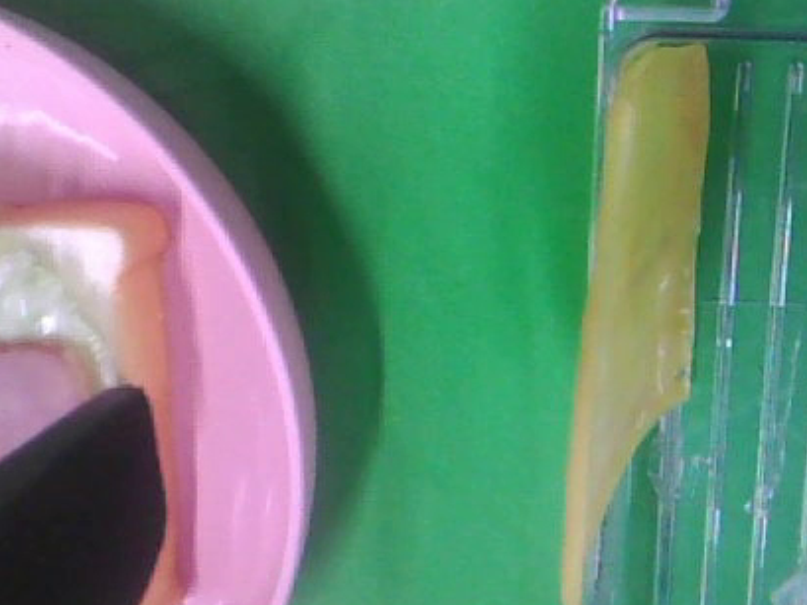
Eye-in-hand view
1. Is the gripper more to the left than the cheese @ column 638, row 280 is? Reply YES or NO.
YES
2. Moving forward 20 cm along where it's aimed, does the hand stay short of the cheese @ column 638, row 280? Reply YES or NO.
NO
